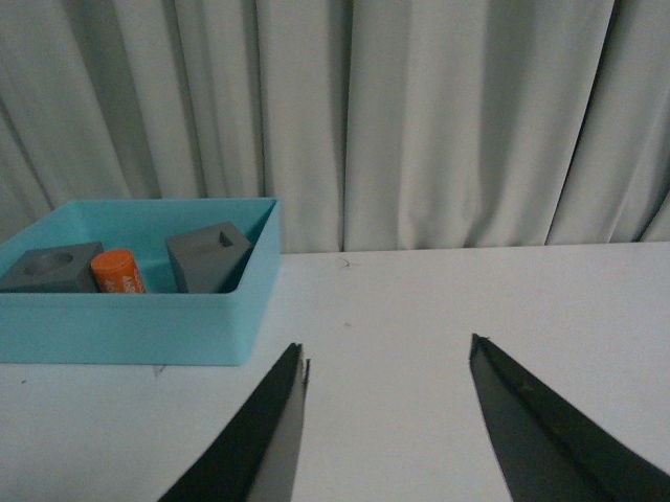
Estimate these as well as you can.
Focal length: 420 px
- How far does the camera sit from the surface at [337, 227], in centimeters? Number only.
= 65.1
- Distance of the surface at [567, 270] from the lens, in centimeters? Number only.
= 60.7
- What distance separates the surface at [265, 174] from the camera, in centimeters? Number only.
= 59.2
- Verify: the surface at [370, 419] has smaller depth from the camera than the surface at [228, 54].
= Yes.
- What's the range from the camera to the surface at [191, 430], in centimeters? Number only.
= 39.1
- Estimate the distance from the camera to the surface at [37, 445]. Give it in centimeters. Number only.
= 37.7
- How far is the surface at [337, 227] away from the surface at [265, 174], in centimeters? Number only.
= 13.8
